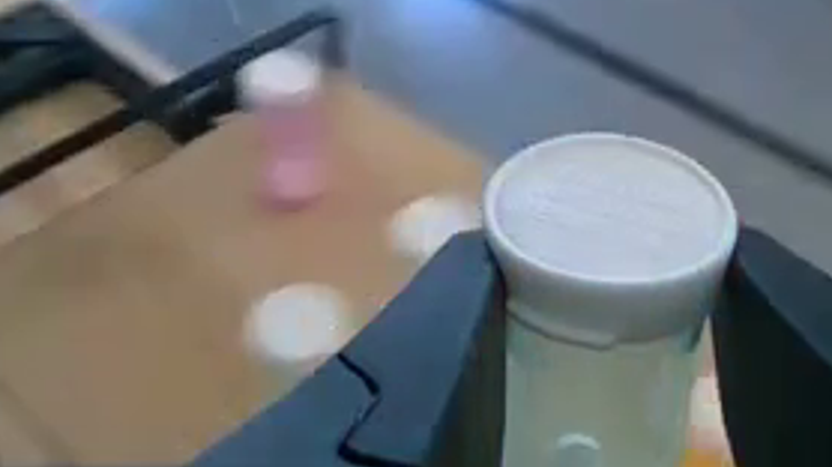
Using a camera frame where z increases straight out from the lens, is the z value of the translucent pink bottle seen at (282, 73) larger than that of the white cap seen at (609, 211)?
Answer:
yes
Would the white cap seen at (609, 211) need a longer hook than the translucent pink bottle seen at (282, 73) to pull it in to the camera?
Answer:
no
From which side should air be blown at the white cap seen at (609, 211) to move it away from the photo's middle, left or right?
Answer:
left
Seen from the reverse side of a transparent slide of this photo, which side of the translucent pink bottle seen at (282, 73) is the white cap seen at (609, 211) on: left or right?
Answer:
left
